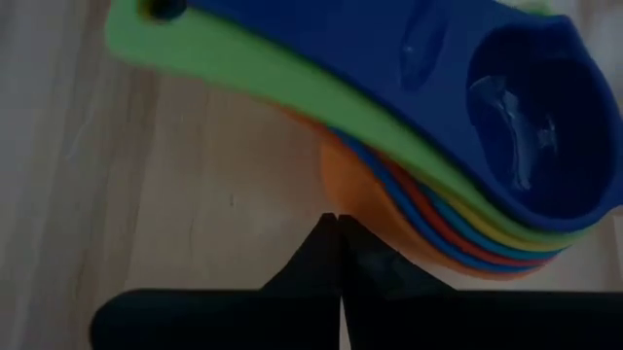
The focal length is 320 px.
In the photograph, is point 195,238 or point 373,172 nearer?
point 373,172

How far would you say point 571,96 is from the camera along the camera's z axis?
0.276 feet

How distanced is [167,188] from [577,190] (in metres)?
0.123

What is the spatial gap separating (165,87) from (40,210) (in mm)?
58

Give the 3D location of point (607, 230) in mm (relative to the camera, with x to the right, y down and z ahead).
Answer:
(171, 31, 181)

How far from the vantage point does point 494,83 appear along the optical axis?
8.6cm

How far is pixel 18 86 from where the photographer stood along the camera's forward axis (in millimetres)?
104

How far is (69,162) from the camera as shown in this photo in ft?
0.343

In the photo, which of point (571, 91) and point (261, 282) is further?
point (261, 282)

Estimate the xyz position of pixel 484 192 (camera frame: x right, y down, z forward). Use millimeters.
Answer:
(36, 3, 67)

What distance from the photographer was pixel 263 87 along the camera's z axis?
0.061 m

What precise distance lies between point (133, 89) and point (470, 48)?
0.363 ft

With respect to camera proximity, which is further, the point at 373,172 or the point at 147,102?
the point at 147,102

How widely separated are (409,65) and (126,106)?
100 mm

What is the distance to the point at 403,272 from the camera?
66 millimetres

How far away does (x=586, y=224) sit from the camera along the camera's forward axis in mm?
72

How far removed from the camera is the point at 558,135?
8.6cm

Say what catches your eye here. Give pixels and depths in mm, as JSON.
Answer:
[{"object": "dark navy cup", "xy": [527, 116], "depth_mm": 88}]
